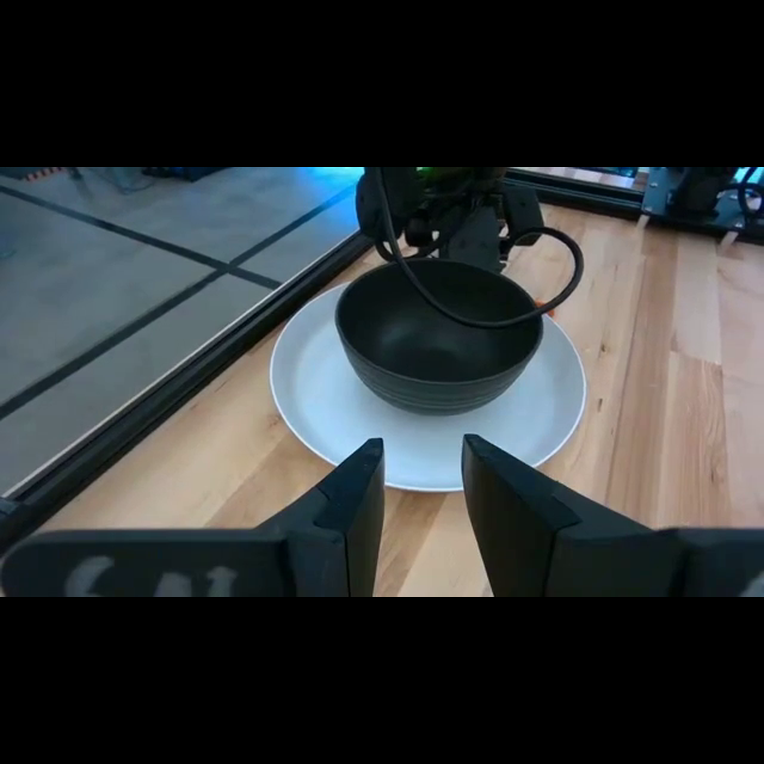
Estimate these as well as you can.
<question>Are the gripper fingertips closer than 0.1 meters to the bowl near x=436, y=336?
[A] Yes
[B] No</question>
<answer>B</answer>
